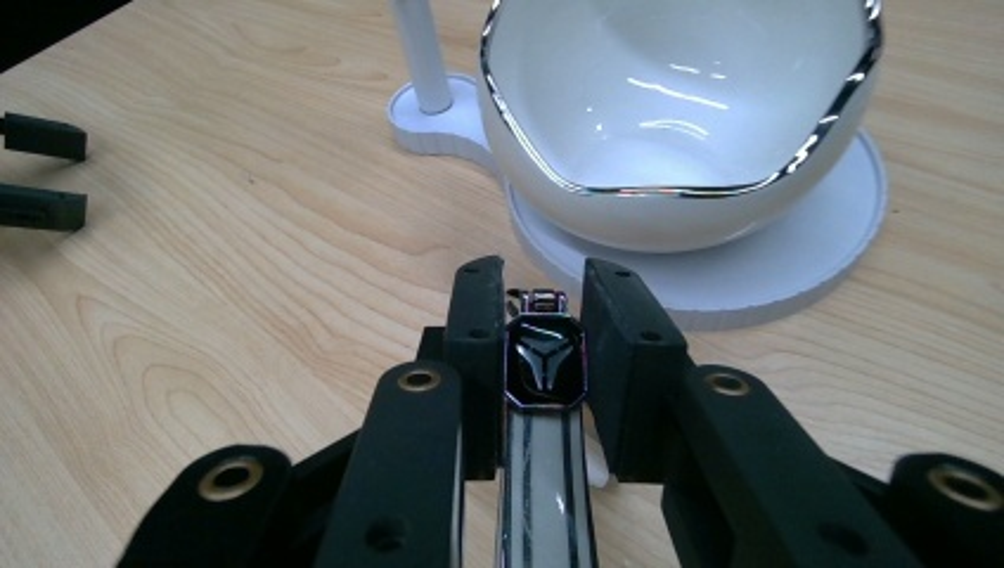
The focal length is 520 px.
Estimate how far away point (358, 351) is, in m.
0.226
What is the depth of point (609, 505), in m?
0.176
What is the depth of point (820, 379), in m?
0.189
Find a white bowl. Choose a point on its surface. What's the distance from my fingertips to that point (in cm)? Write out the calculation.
Where the fingertips would meet: at (541, 313), depth: about 11.2 cm
White bowl: at (673, 107), depth: about 23.3 cm
Ahead = object depth - fingertip depth = 23.3 - 11.2 = 12.1 cm
Right of the fingertips: about 6.9 cm
Down from the fingertips: about -8.6 cm
Total distance = sqrt(ahead^2 + right^2 + down^2) = sqrt(12.1^2 + 6.9^2 + (-8.6)^2) = 16.4 cm
